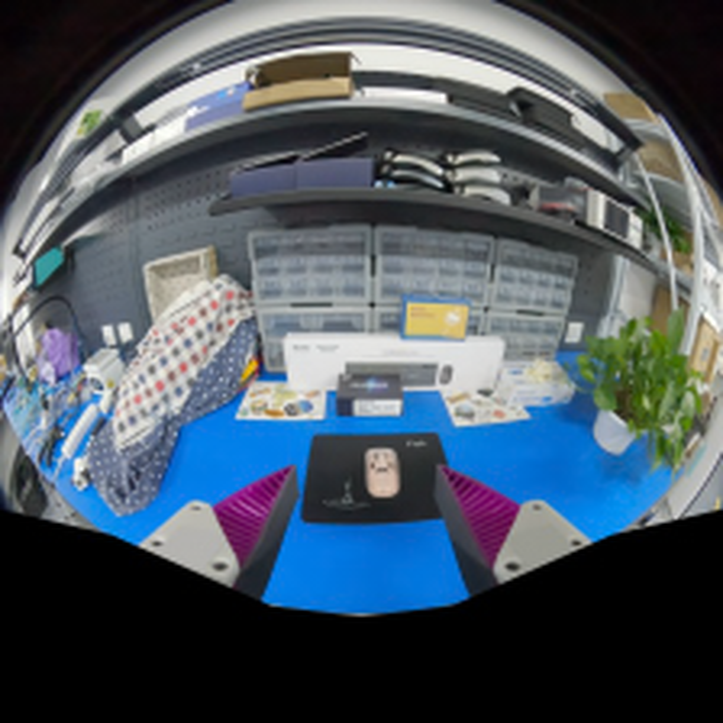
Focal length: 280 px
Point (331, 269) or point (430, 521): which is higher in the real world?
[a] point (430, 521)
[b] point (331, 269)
[b]
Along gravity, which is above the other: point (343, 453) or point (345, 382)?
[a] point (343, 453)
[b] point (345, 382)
[b]
